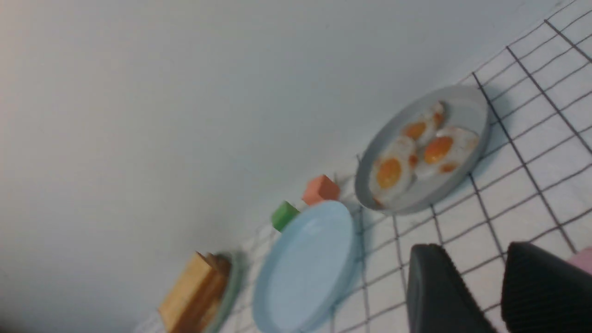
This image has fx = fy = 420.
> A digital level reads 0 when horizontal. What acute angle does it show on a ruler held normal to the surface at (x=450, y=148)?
83°
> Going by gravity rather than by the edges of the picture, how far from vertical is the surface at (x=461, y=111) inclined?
81°
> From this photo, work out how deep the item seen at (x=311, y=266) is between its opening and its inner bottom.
1.6 cm
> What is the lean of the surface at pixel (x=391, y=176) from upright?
72°
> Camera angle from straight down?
70°
